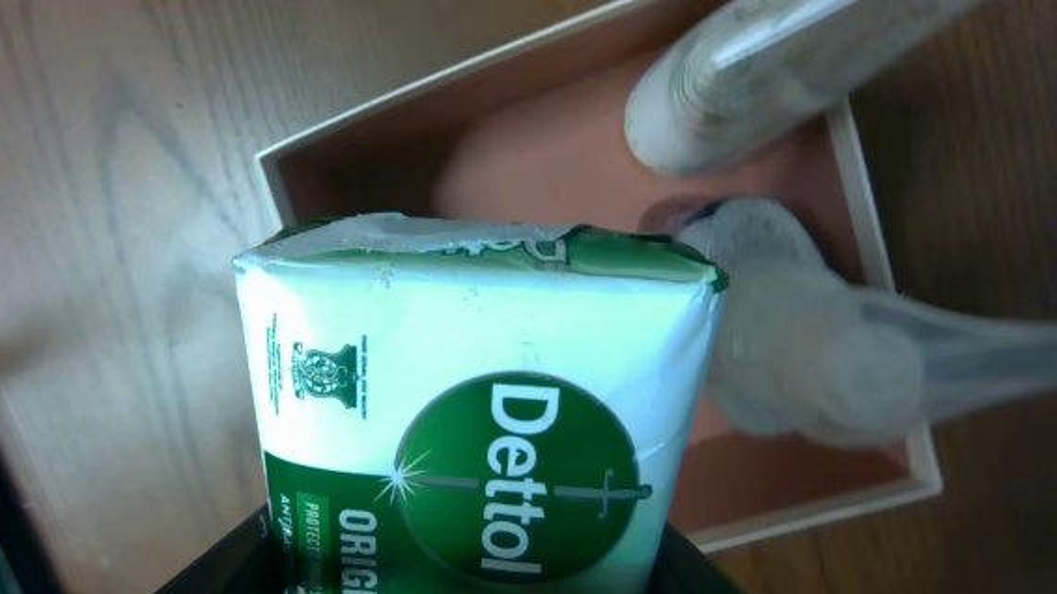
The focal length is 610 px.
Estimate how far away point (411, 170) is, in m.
0.30
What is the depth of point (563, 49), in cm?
21.1
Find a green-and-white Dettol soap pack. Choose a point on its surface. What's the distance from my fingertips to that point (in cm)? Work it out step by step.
Where the fingertips would meet: at (452, 556), depth ≈ 9.5 cm
Green-and-white Dettol soap pack: at (479, 353), depth ≈ 6.4 cm
Ahead = object depth − fingertip depth = 6.4 − 9.5 = -3.1 cm
Right of the fingertips ≈ 0.3 cm
Down from the fingertips ≈ -3.3 cm
Distance = √(ahead² + right² + down²) = √((-3.1)² + 0.3² + (-3.3)²) = 4.5 cm
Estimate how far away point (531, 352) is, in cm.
6.3
